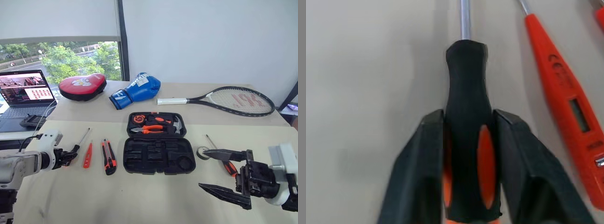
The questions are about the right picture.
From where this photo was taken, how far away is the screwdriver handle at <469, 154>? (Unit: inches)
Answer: ~3.2 in
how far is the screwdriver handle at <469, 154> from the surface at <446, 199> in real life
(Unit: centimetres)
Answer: ~2.0 cm
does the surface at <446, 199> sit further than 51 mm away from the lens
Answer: Yes
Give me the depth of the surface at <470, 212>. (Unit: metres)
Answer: ~0.080 m
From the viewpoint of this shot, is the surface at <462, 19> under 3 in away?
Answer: No
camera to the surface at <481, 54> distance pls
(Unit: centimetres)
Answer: ~9.4 cm
